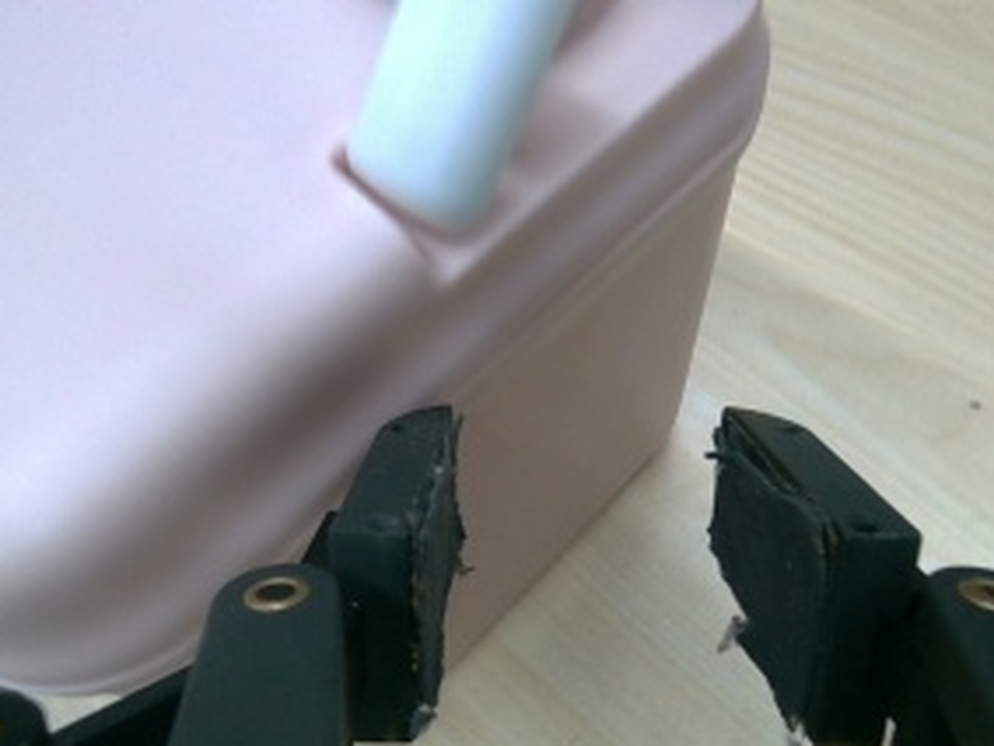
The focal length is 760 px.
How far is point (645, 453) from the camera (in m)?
0.227
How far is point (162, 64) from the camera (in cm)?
12.3
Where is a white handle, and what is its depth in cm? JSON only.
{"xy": [467, 50], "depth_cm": 9.4}
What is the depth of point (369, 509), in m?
0.073
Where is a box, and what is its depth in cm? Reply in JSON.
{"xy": [117, 316], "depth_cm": 10.0}
